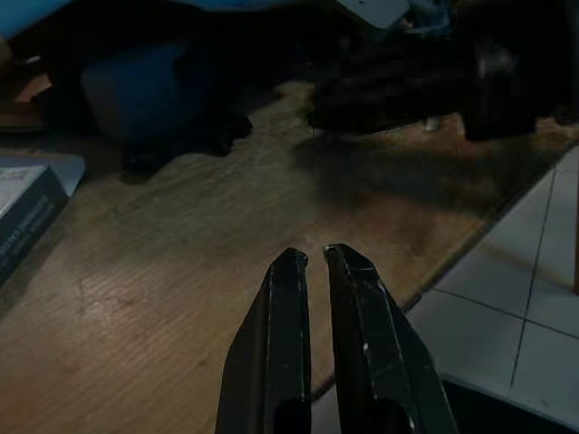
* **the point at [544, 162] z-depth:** 9.6 inches
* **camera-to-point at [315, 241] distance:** 8.4 inches
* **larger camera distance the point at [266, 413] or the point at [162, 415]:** The point at [162, 415]
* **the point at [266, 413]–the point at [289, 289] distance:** 1.0 inches
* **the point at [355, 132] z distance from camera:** 9.6 inches
